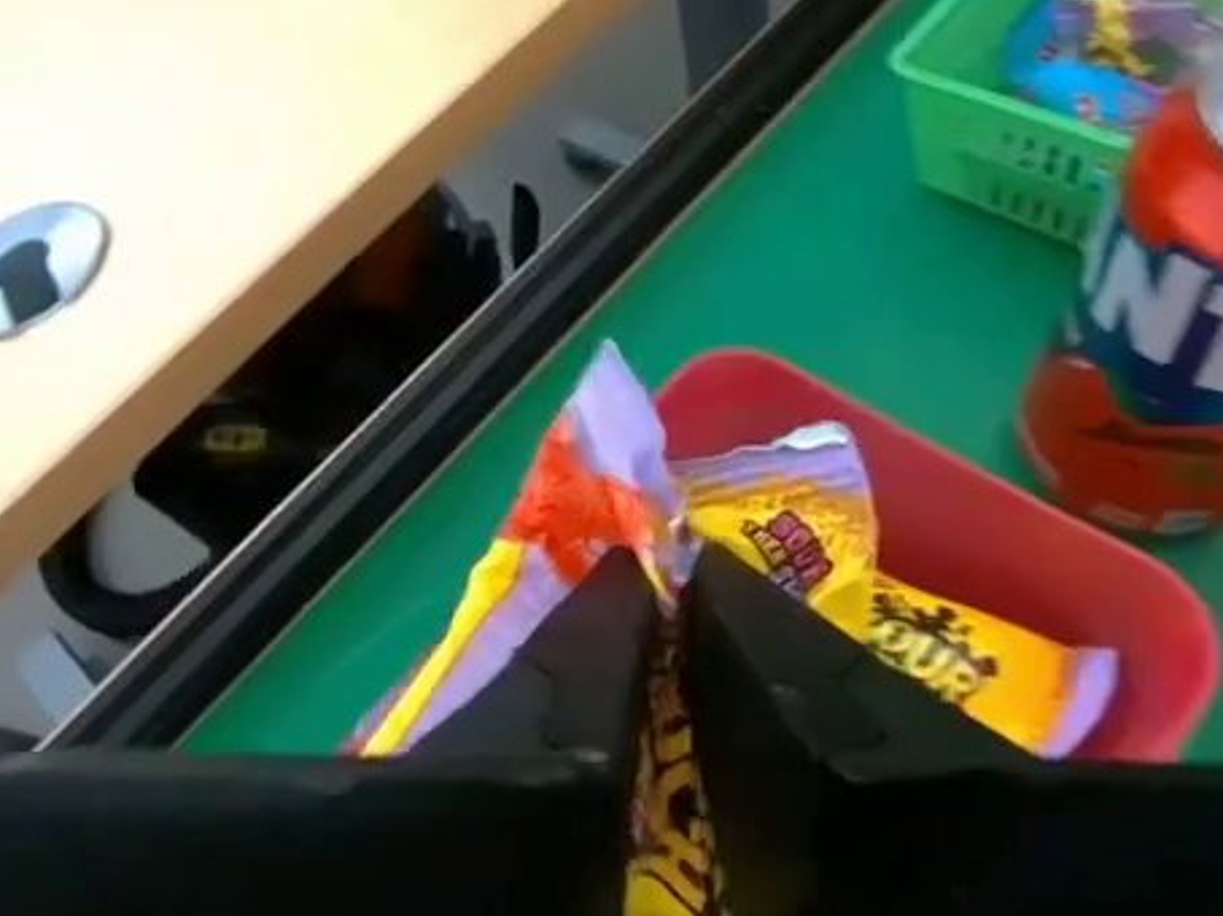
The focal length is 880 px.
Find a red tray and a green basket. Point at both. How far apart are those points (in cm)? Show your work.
Red tray: pixel (981, 545), depth ≈ 19.7 cm
Green basket: pixel (1006, 154), depth ≈ 26.9 cm
Difference in the image plane ≈ 12.1 cm
Depth difference = 26.9 - 19.7 = 7.2 cm
Total distance = sqrt(difference in the image plane^2 + depth difference^2) = sqrt(12.1^2 + 7.2^2) = 14.1 cm
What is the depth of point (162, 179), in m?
0.377
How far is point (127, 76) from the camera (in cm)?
42.6
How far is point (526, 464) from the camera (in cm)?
29.2
